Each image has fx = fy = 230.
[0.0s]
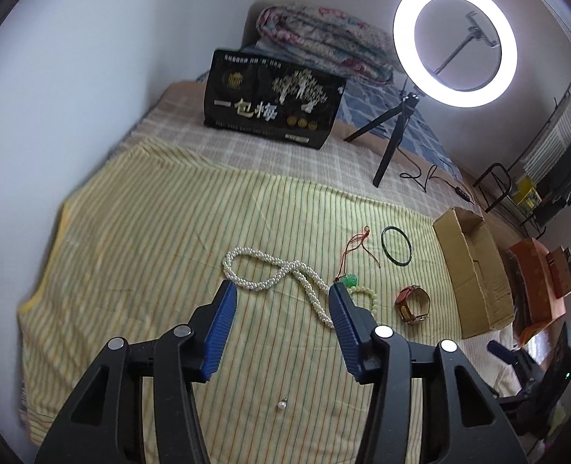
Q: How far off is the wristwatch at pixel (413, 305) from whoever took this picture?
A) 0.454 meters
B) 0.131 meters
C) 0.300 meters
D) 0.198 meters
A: C
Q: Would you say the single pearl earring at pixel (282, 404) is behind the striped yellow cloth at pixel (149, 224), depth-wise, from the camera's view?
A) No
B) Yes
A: A
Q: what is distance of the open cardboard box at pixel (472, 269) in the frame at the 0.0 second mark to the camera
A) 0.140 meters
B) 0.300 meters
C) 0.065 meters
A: B
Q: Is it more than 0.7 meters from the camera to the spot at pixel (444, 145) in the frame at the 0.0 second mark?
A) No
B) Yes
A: B
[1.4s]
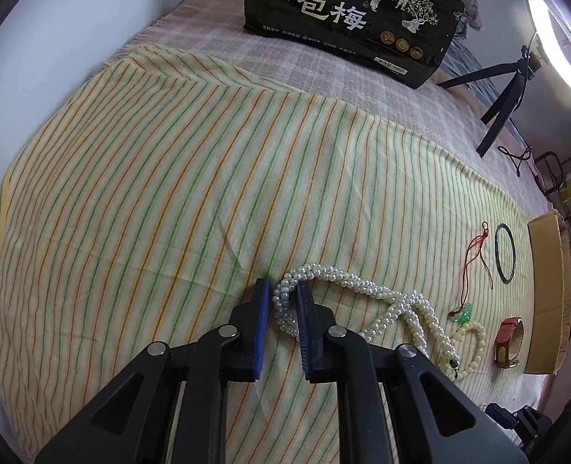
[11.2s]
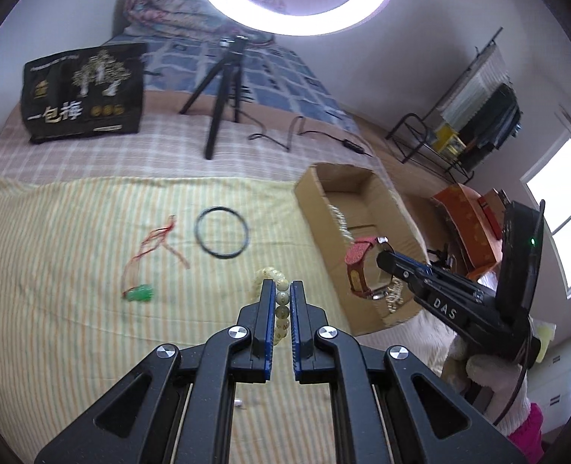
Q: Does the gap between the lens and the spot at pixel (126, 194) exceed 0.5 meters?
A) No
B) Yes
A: A
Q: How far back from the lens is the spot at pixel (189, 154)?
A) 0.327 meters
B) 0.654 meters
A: A
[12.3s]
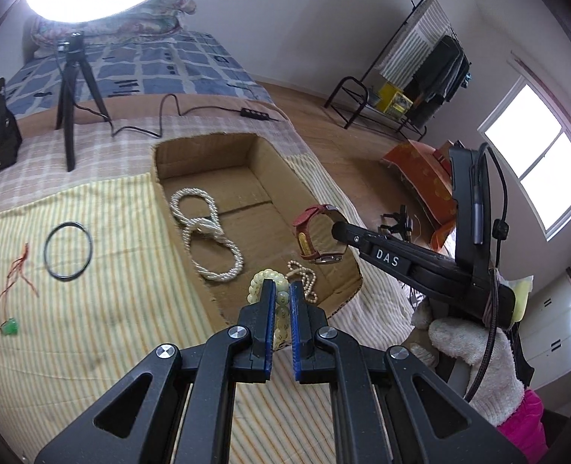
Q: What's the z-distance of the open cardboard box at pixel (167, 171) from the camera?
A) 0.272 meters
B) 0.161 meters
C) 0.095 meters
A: A
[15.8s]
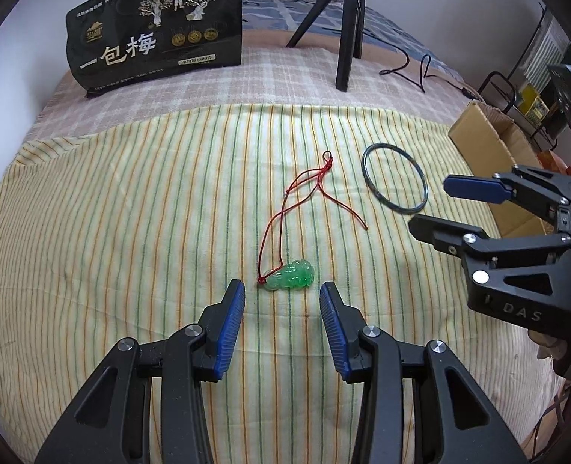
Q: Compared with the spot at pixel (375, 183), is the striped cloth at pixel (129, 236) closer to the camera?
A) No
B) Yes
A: B
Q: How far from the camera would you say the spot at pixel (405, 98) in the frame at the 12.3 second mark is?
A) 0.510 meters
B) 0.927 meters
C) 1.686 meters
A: C
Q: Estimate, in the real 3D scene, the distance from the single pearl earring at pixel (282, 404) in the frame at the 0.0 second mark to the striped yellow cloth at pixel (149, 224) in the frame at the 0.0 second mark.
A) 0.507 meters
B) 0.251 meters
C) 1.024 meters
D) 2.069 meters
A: B
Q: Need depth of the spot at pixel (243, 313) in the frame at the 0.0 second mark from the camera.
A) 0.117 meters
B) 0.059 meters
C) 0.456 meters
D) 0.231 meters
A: D
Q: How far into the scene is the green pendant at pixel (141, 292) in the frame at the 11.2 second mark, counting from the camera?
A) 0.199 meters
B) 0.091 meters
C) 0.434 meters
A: A
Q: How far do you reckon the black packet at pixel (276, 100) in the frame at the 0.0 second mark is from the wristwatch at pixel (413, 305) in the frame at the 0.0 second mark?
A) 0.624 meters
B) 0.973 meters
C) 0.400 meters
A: C
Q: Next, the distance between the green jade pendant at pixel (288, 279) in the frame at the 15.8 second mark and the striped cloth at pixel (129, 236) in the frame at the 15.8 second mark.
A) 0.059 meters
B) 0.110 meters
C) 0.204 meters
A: B
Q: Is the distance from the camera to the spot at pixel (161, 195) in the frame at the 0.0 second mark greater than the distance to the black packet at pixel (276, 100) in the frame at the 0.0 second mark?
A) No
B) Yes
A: A
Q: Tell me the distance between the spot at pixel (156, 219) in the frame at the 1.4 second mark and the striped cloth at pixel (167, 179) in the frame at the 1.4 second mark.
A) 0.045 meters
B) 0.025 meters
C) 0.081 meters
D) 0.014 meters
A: B
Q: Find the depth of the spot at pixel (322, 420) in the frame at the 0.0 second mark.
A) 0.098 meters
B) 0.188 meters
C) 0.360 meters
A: B
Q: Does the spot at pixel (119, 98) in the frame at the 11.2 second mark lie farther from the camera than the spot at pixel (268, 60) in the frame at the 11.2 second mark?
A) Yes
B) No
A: B
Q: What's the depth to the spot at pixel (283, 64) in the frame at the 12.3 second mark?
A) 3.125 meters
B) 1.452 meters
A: B
